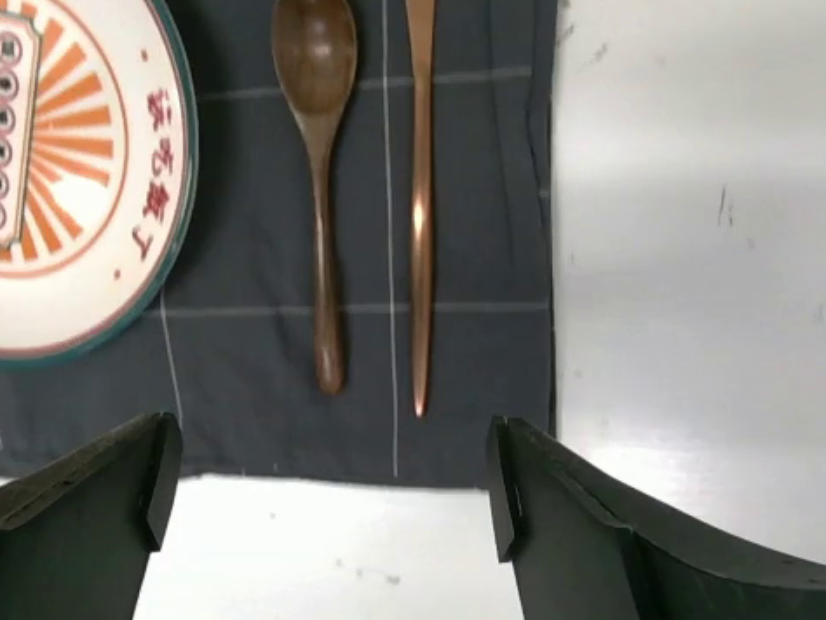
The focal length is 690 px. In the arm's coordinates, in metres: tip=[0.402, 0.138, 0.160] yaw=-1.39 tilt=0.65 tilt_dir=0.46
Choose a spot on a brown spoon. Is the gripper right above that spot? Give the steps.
Brown spoon: pixel (312, 18)
Where the gripper would land: (413, 311)
Offset right in the picture ~ -0.038 m
Offset up in the picture ~ 0.109 m
Picture right, in the arm's axes = (cos(yaw), sin(yaw)) = (cos(-1.39), sin(-1.39)) = (0.180, -0.984)
Picture up, in the arm's axes = (-sin(yaw), cos(yaw)) = (0.984, 0.180)
Move = offset right * picture right + offset up * picture up = -0.038 * (0.180, -0.984) + 0.109 * (0.984, 0.180) = (0.100, 0.057) m
New position = tip + move = (0.402, 0.138) + (0.100, 0.057) = (0.502, 0.195) m
Distance to move = sqrt(0.100**2 + 0.057**2) = 0.115 m
Lined up (within 0.02 m)? 0.115 >= 0.02, so no
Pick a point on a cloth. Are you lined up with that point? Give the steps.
Cloth: pixel (215, 356)
Where the gripper would land: (413, 311)
Offset right in the picture ~ -0.086 m
Offset up in the picture ~ -0.023 m
Picture right, in the arm's axes = (cos(yaw), sin(yaw)) = (cos(-1.39), sin(-1.39)) = (0.180, -0.984)
Picture up, in the arm's axes = (-sin(yaw), cos(yaw)) = (0.984, 0.180)
Move = offset right * picture right + offset up * picture up = -0.086 * (0.180, -0.984) + (-0.023) * (0.984, 0.180) = (-0.038, 0.080) m
New position = tip + move = (0.402, 0.138) + (-0.038, 0.080) = (0.364, 0.218) m
Distance to move = sqrt((-0.038)**2 + 0.080**2) = 0.089 m
Lined up (within 0.02 m)? 0.089 >= 0.02, so no
